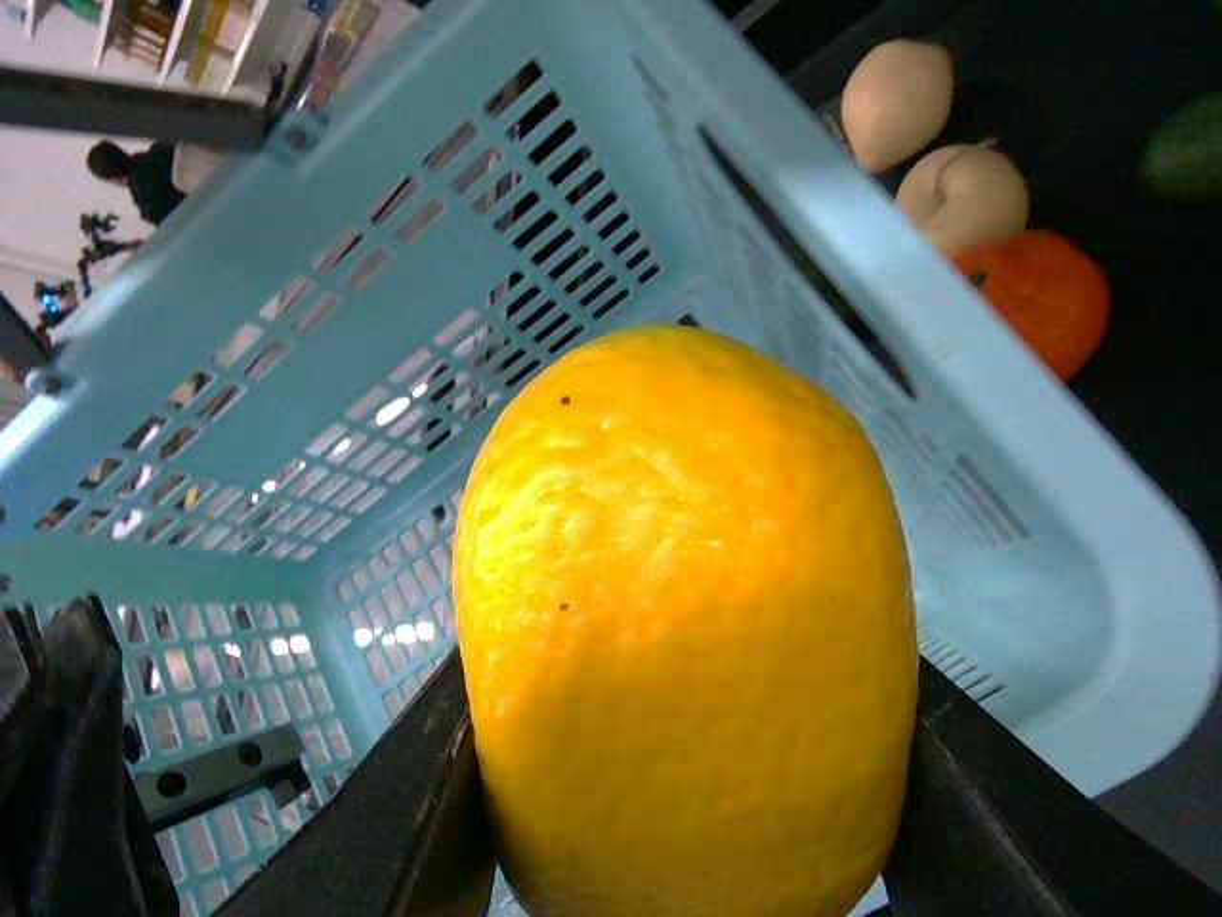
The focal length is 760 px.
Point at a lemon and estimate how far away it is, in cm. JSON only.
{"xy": [688, 619], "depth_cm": 6.6}
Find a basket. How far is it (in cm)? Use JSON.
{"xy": [422, 325], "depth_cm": 33.7}
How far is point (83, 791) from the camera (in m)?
0.121
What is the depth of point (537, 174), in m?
0.302
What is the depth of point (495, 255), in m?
0.324
